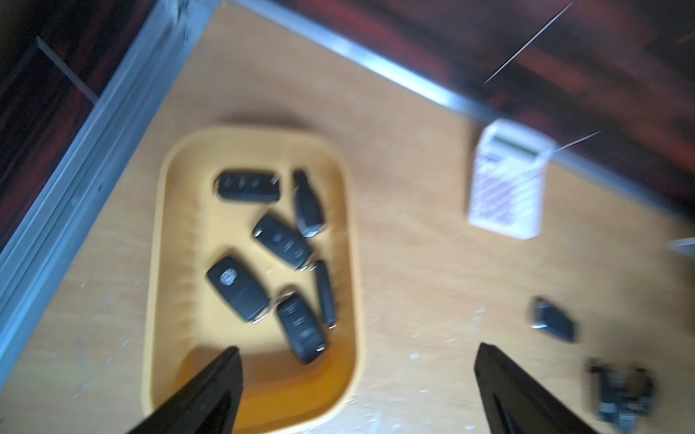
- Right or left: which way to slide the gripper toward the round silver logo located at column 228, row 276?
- Left.
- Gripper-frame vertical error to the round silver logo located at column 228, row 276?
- Down: 0.072 metres.
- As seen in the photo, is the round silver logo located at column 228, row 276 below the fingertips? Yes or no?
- No.
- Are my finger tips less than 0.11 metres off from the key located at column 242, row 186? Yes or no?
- No.
